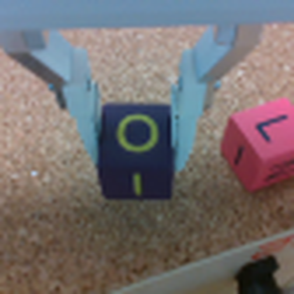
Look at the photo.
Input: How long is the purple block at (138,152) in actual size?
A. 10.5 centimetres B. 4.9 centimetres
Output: B
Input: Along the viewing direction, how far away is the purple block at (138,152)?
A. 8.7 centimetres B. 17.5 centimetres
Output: B
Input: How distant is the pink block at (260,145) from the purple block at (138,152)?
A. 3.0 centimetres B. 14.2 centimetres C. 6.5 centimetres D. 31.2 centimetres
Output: C
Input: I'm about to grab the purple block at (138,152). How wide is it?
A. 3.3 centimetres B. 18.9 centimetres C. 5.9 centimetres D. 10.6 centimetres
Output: A
